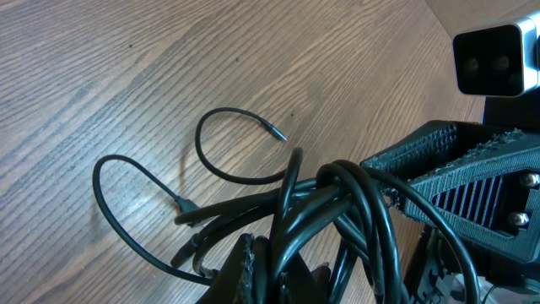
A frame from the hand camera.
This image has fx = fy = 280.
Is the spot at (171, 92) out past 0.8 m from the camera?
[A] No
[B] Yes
[A] No
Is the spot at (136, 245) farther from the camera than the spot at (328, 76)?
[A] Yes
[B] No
[B] No
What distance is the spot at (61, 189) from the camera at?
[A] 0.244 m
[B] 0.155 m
[A] 0.244 m
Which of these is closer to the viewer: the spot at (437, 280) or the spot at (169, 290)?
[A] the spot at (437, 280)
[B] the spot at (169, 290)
[B] the spot at (169, 290)
